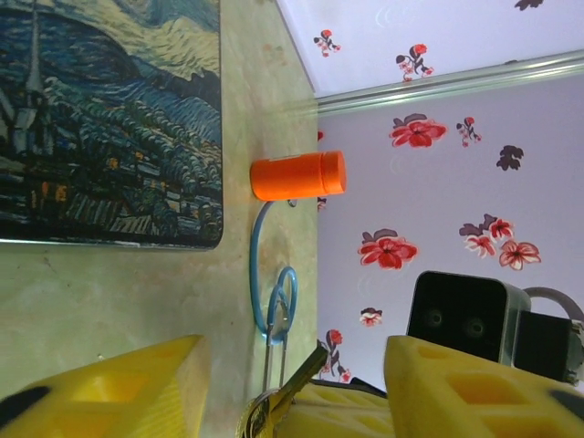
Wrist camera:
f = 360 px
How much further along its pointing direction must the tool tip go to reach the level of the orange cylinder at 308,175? around 31.5 cm
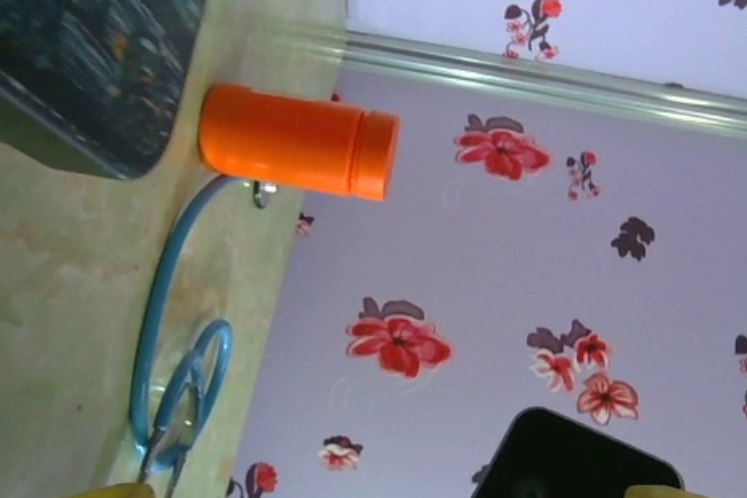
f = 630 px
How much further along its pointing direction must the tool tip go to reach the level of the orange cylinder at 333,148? around 27.0 cm
